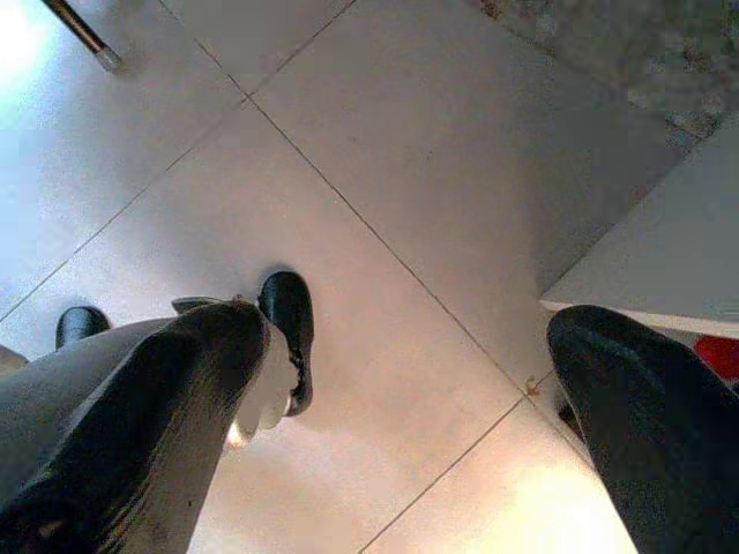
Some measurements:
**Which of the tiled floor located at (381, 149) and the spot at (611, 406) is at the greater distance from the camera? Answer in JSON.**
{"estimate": "tiled floor located at (381, 149)"}

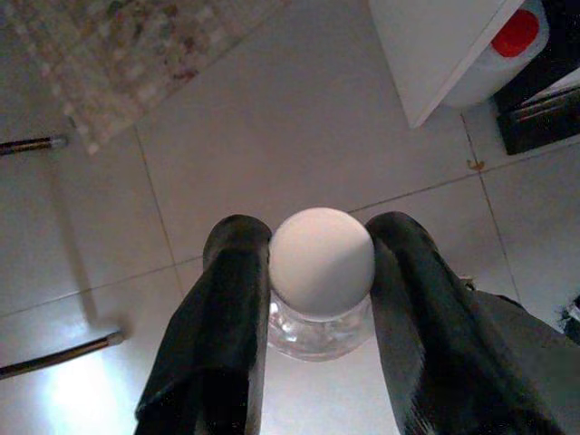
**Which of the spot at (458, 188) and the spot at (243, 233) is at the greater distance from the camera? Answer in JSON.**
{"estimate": "spot at (458, 188)"}

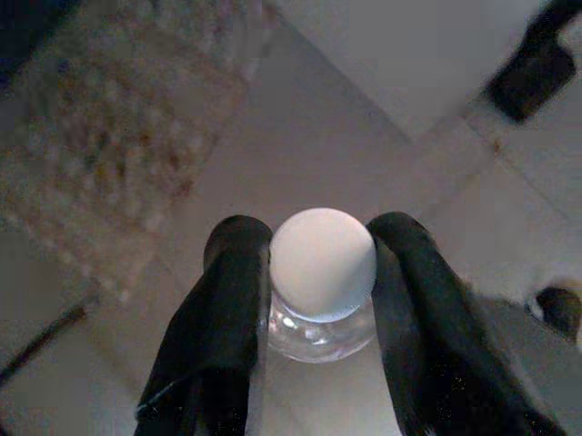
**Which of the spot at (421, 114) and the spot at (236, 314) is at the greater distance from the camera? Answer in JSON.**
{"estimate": "spot at (421, 114)"}

